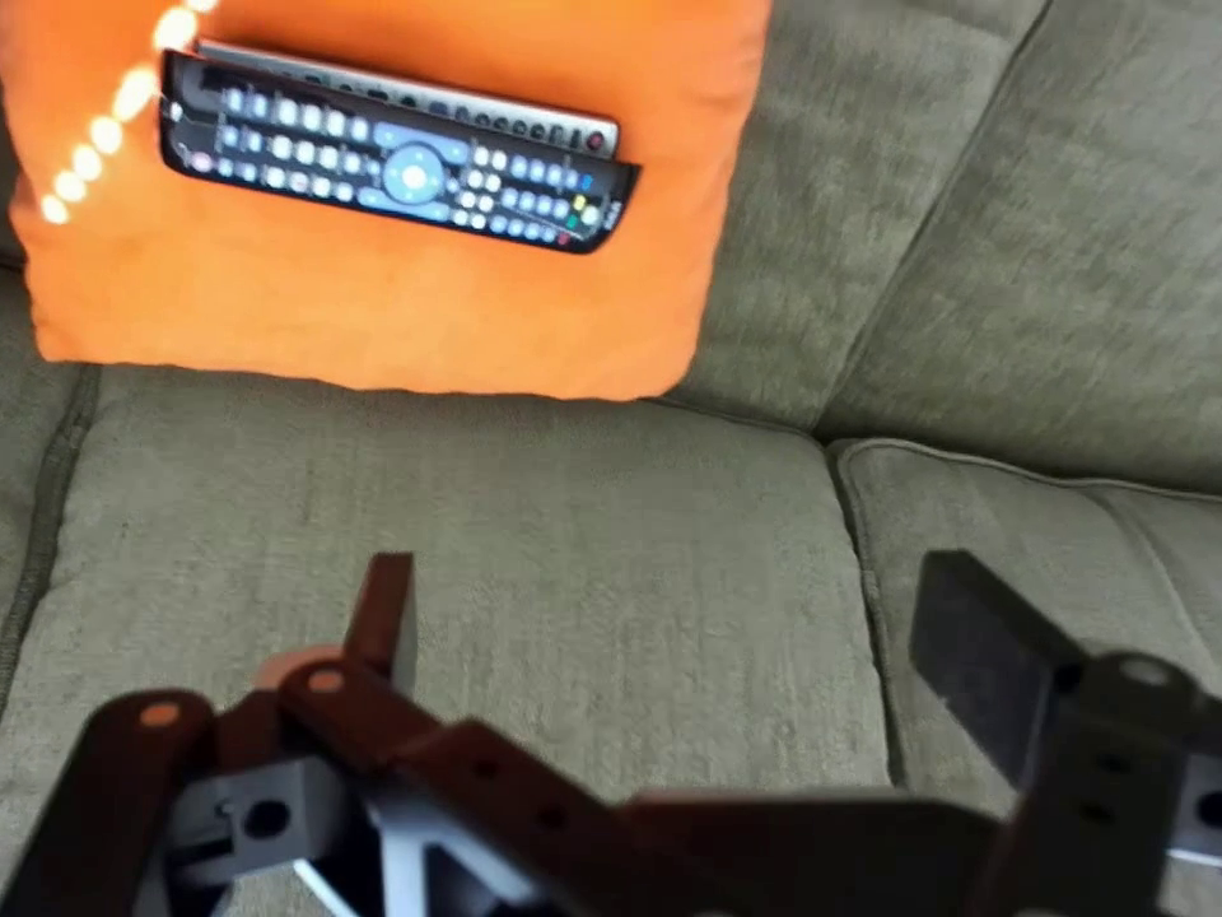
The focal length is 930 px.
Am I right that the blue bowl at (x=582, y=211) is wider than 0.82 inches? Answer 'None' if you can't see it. None
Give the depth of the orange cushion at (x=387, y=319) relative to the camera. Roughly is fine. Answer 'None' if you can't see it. Roughly 19 inches from the viewpoint.
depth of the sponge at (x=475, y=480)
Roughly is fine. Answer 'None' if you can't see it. None
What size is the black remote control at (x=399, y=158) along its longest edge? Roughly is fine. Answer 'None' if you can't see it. Approximately 8 inches.
